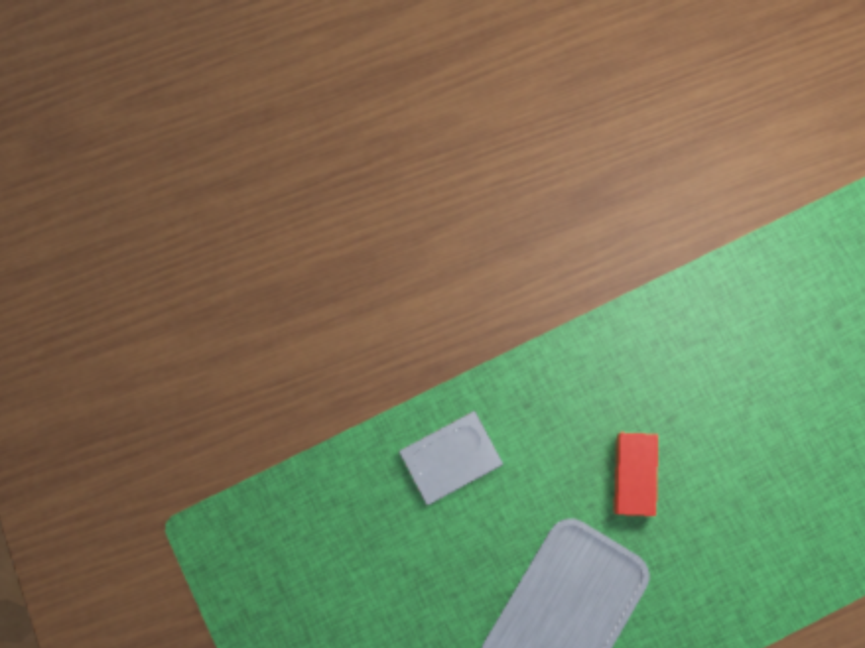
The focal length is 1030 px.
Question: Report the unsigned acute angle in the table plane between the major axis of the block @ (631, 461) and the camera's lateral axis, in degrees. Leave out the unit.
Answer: 87

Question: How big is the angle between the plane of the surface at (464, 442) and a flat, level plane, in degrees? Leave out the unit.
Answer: 1

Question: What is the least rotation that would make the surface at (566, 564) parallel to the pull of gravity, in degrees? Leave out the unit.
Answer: 90

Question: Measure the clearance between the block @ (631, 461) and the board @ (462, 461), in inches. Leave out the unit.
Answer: 3.7

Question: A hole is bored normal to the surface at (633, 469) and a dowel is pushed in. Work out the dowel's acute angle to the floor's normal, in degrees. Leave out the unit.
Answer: 0

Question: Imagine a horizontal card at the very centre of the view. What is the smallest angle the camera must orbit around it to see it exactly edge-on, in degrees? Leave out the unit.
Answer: 80

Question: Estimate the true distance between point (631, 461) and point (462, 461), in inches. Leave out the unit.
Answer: 5.5

